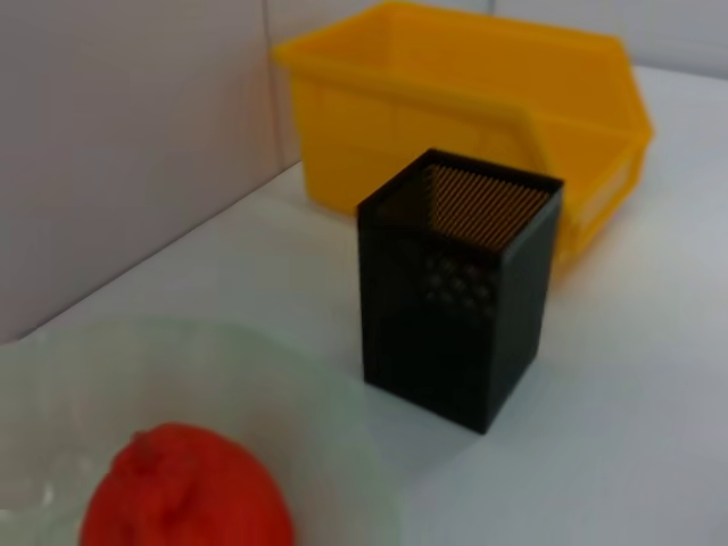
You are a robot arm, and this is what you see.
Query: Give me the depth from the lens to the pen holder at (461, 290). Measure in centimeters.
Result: 29.9
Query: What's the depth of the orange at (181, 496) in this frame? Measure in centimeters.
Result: 24.5
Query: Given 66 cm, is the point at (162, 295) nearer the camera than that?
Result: Yes.
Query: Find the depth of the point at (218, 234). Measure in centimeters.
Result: 49.7
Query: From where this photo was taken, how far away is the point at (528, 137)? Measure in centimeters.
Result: 37.7
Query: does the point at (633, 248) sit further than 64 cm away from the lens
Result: No.
